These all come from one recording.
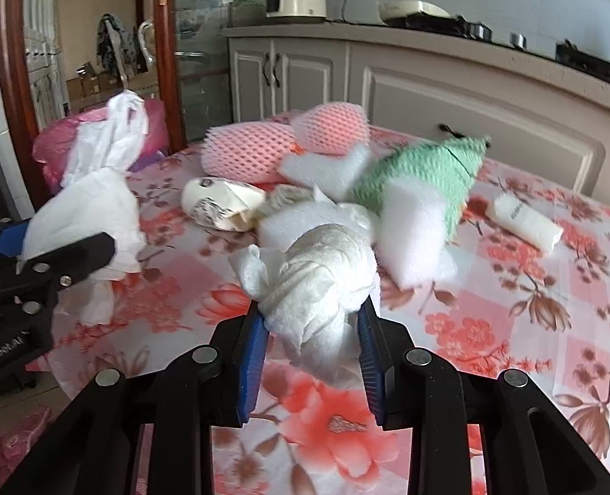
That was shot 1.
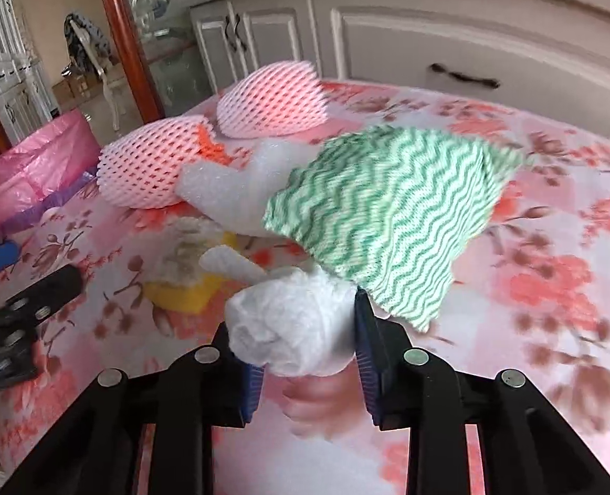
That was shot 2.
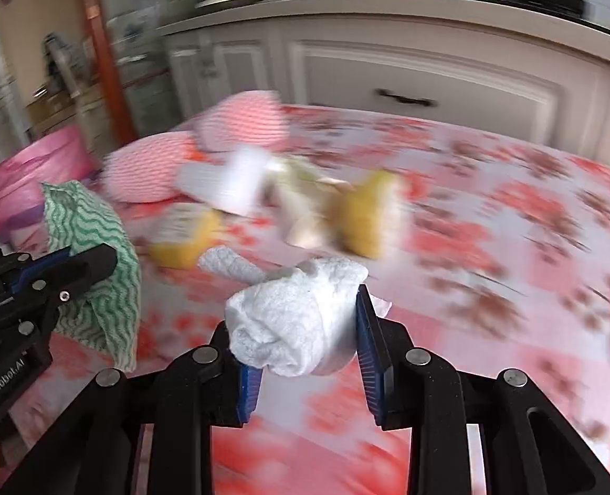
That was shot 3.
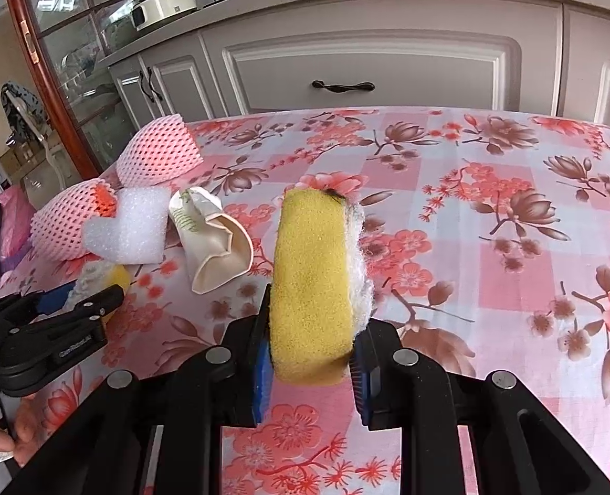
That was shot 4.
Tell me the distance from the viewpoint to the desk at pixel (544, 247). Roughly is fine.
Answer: It's roughly 0.19 m from the lens.
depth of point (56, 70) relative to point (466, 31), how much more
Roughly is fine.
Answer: 0.64 m more distance.
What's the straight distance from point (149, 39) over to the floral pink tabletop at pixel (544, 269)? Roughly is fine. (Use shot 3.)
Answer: Roughly 1.69 m in a straight line.
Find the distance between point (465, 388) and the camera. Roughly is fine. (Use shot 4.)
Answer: About 0.07 m.
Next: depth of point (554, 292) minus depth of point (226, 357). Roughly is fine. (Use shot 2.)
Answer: The gap is 0.08 m.
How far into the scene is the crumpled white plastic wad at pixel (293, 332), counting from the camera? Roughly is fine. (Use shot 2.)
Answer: Looks like 0.09 m.
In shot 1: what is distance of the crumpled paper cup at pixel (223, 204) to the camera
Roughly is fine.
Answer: Depth: 0.29 m.
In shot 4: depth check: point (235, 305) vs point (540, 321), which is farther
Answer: Looks like point (235, 305).
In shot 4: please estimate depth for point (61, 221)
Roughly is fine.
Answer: Roughly 0.28 m from the viewpoint.
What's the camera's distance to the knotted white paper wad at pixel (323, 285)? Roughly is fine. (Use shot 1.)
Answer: 0.10 m.
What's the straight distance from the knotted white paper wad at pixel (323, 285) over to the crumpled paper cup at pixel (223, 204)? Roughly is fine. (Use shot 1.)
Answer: Approximately 0.21 m.
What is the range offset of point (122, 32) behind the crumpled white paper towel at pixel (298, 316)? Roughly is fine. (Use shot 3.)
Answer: 0.97 m farther.
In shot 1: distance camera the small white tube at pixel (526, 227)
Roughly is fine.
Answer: 0.30 m.
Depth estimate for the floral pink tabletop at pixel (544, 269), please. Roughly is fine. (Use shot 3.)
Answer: About 0.22 m.
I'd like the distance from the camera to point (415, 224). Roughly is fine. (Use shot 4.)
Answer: It's about 0.24 m away.
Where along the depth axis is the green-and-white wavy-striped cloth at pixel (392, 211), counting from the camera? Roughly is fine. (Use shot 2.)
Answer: 0.12 m or so.
